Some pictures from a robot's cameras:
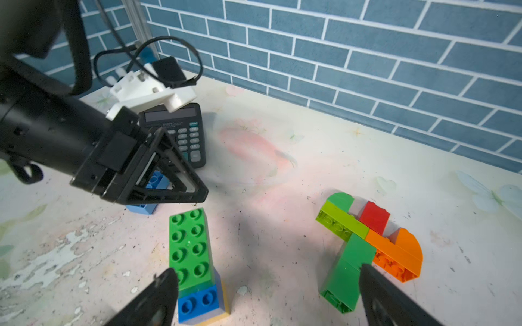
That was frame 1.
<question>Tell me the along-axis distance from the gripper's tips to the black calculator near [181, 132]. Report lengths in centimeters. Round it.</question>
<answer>Roughly 29 cm</answer>
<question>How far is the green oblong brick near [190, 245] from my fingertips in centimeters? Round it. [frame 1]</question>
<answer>Roughly 9 cm</answer>
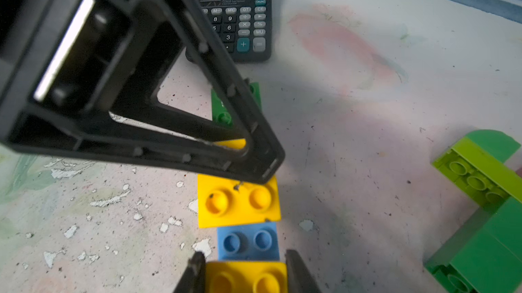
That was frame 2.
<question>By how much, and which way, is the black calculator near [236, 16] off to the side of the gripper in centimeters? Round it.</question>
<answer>Left: 1 cm</answer>
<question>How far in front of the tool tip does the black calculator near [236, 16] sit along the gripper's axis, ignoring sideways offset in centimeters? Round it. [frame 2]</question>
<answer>Roughly 32 cm</answer>
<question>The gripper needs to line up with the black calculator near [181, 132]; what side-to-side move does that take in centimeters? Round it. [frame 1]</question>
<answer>Left: 17 cm</answer>
